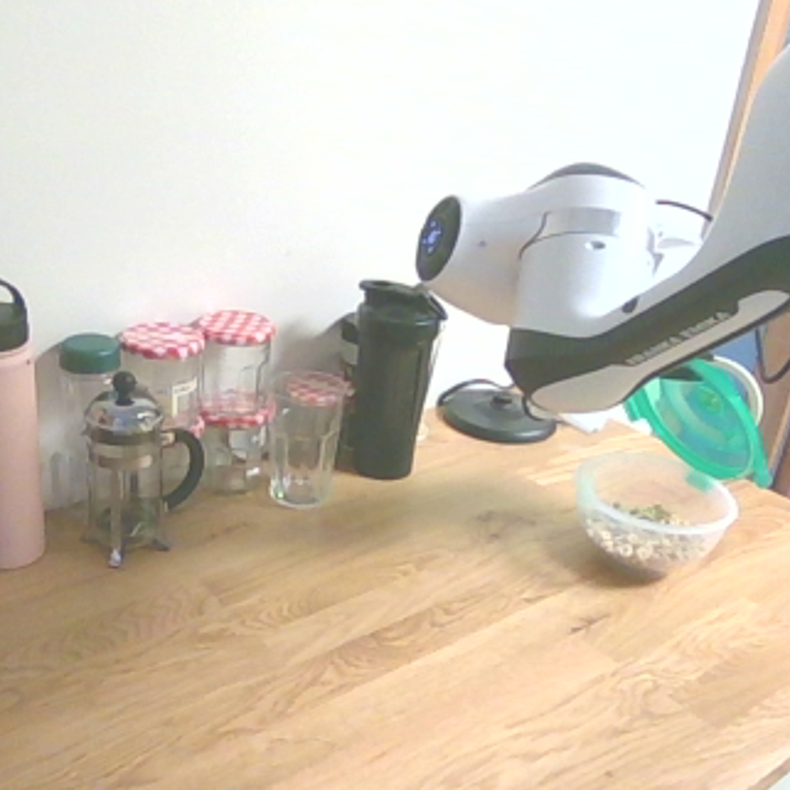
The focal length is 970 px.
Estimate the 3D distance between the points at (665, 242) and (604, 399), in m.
0.222
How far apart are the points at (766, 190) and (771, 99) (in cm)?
4.7
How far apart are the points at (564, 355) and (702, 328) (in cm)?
9.6
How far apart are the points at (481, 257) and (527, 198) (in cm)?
5.3
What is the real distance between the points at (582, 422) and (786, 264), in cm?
36.6
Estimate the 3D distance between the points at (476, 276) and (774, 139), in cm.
25.8
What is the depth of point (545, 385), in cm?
67.3
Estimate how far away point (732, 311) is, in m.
0.559
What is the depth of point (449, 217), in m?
0.736
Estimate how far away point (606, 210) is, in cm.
67.3
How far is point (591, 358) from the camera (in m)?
0.638
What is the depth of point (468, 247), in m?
0.722
